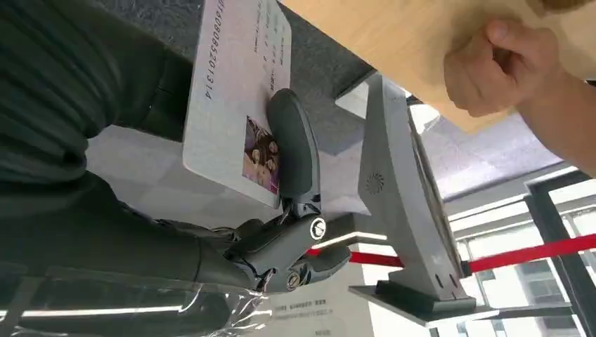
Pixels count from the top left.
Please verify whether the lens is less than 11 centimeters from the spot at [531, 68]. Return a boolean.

False

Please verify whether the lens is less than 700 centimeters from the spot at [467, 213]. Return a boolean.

True

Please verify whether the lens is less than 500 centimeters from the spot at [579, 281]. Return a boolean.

True

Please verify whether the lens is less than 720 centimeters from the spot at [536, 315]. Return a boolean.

True

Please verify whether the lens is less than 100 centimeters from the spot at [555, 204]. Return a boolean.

False

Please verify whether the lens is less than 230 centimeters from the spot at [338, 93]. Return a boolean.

True

